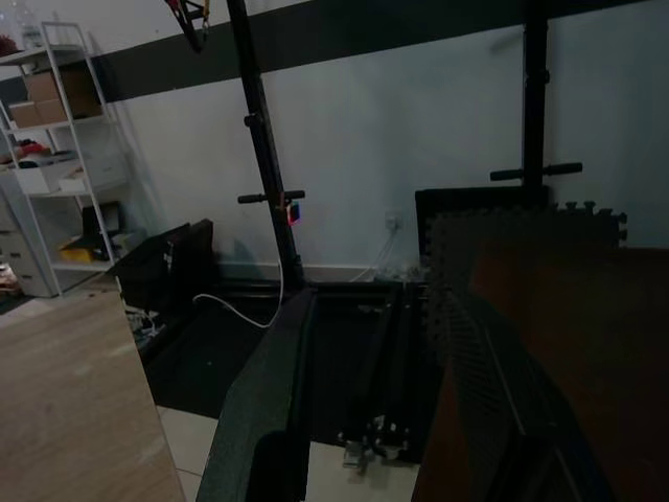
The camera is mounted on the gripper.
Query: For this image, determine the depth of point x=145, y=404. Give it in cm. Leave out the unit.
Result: 38.8
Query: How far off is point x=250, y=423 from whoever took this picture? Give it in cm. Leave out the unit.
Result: 6.6
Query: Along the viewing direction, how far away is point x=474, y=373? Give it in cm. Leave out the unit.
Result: 8.6
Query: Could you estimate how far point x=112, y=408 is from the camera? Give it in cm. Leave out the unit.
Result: 38.5
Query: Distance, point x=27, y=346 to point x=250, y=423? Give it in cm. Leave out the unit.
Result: 56.4
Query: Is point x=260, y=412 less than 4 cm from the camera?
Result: Nope.
